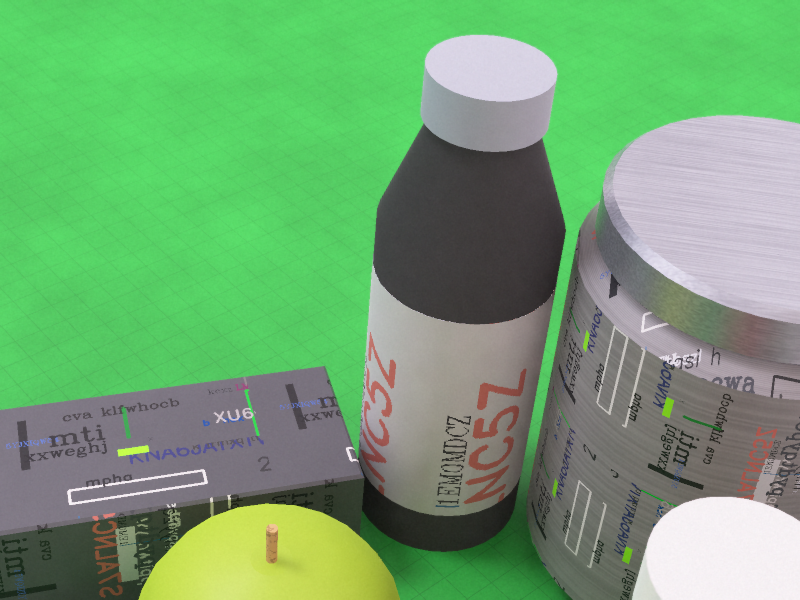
From the lens, the bottle located at (461, 298) is about 31.5 cm away.
The distance from the camera to pixel (403, 58) is 58.7 cm.
The camera is separated from pixel (495, 278) by 31.2 cm.
Between pixel (587, 297) and pixel (160, 169), the one lying at greater depth is pixel (160, 169).
Between pixel (76, 518) and pixel (756, 302), the one that comes first in depth is pixel (756, 302).
Relative to the camera, pixel (138, 26) sits at a depth of 59.2 cm.
